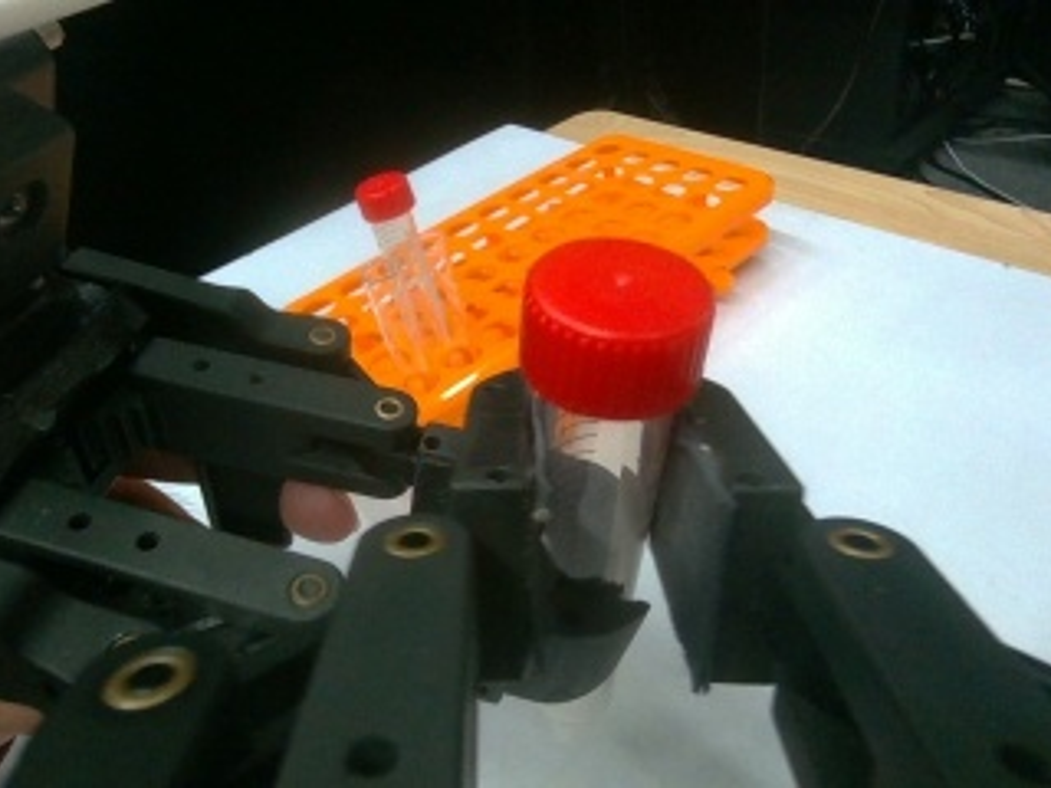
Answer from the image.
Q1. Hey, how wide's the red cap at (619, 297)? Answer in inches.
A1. 0.7 in.

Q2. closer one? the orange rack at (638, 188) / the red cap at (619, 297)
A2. The red cap.

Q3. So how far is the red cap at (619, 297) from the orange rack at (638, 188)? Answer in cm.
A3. 33.1 cm.

